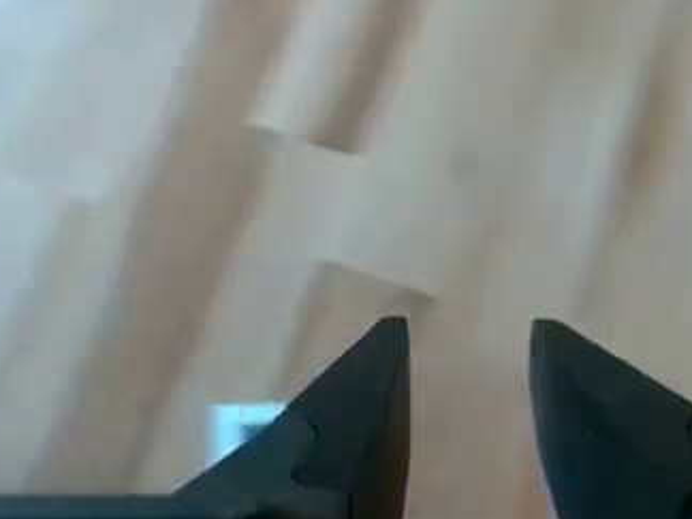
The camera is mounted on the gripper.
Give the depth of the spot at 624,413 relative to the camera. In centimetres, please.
About 7.2 centimetres

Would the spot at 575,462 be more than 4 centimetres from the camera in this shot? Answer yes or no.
Yes

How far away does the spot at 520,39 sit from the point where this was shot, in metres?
About 0.257 metres

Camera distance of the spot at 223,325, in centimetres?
About 25.3 centimetres

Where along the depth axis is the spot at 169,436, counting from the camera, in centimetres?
About 24.8 centimetres

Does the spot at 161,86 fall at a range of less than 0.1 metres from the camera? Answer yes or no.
No

